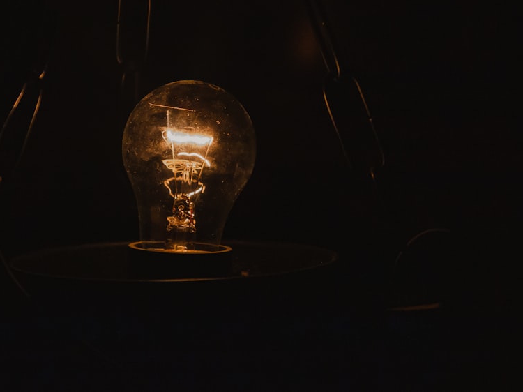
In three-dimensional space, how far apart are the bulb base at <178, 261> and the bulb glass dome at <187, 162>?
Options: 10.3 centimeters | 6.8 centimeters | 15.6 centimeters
6.8 centimeters
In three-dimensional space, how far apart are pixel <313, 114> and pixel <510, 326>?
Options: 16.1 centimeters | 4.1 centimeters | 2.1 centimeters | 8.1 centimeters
16.1 centimeters
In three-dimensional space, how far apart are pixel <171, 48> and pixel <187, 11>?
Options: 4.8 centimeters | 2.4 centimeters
2.4 centimeters
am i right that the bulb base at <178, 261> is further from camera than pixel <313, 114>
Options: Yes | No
No
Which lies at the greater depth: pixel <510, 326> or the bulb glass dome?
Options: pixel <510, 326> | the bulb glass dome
pixel <510, 326>
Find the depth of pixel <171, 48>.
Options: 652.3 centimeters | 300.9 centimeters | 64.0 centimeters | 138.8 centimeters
64.0 centimeters
